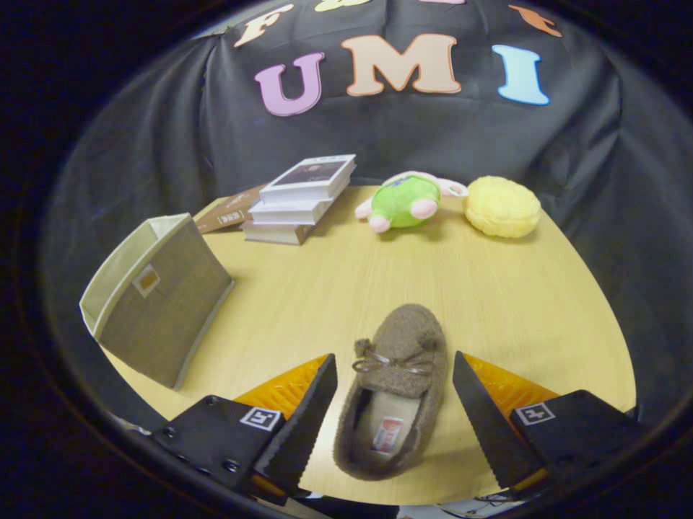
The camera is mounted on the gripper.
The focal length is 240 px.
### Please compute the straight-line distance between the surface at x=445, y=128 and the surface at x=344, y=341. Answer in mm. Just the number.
738

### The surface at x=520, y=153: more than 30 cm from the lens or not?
yes

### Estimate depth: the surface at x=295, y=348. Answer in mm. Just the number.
298

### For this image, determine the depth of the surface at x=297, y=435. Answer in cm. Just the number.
6.9

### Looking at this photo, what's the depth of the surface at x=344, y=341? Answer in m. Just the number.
0.295

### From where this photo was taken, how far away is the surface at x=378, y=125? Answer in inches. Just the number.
26.4

